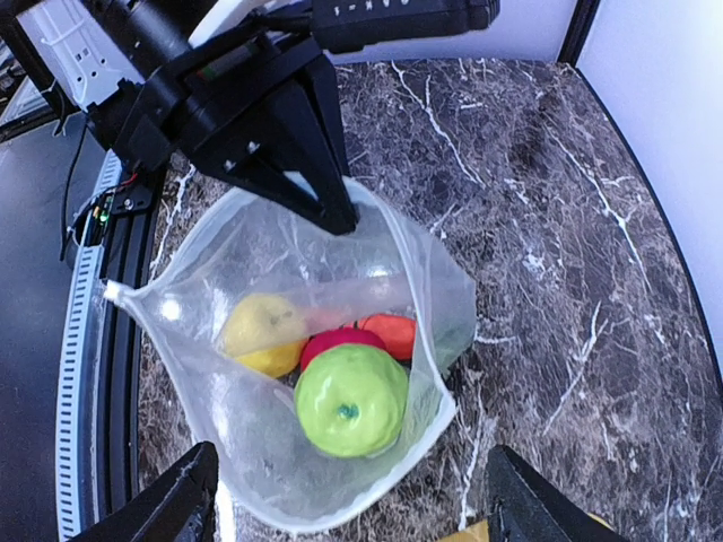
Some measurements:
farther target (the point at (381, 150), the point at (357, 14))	the point at (381, 150)
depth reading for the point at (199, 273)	19.8cm
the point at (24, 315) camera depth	41.3cm
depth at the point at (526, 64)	57.5cm
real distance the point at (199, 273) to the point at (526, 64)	66.0cm
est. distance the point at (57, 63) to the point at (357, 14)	75.3cm
